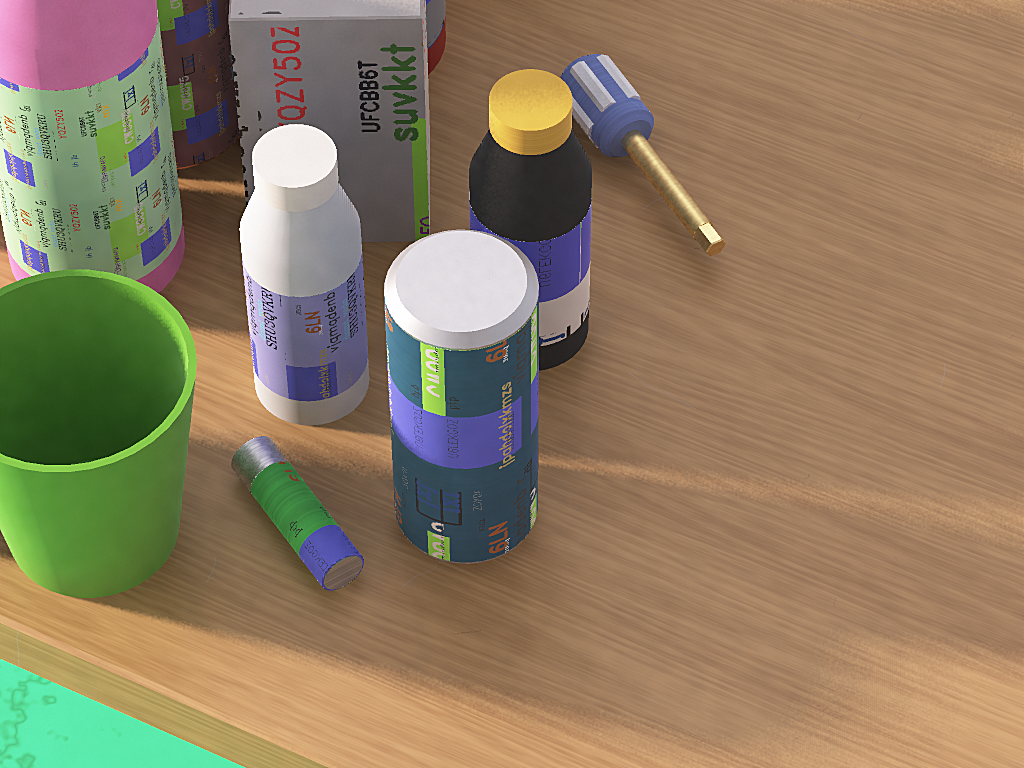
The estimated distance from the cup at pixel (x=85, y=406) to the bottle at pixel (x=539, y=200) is 0.18 m.
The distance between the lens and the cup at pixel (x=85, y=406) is 1.28 m.
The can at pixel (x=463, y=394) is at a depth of 1.19 m.
